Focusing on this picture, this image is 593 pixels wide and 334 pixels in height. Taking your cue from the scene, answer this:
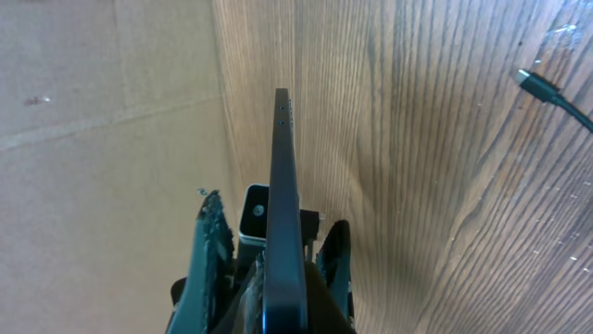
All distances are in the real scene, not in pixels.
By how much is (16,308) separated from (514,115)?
58.9cm

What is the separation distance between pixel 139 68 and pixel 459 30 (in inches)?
14.28

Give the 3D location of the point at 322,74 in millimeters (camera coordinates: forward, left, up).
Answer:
(332, -32, 101)

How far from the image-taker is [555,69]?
0.20 metres

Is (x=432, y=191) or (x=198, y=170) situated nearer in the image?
(x=432, y=191)

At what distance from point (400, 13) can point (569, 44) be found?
0.383ft

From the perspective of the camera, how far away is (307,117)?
1.227 ft

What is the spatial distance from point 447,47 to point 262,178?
0.33m

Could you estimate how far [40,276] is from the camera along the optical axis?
1.278 ft

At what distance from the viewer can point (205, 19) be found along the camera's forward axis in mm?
424

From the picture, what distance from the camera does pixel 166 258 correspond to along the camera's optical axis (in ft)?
1.74

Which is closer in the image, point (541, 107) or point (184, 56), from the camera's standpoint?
point (541, 107)

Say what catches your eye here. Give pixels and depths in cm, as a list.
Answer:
- phone [282,186]: 9.9 cm

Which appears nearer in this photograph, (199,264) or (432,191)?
(199,264)

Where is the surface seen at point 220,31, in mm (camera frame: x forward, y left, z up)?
(426, 103, 192)

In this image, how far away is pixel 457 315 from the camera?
0.33 metres

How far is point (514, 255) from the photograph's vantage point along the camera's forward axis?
26.2 cm

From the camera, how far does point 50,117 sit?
0.34 m
